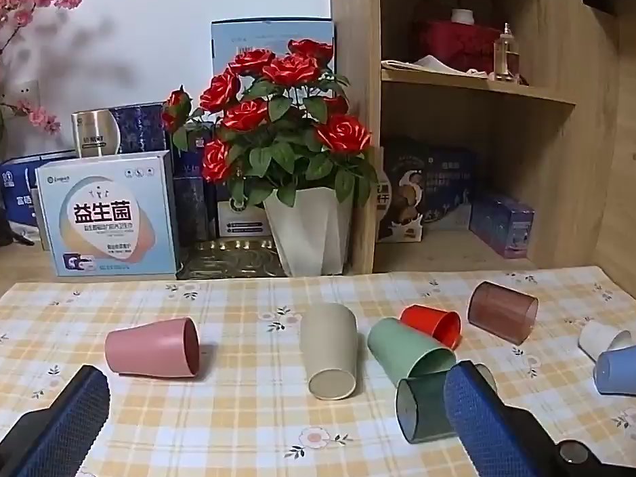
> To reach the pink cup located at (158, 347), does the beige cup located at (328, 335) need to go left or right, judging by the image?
Left.
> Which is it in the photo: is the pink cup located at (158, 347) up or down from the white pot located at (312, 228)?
Down.
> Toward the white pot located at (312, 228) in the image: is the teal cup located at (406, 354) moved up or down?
Up.
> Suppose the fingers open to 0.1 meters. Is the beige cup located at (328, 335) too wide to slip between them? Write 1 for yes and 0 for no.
0
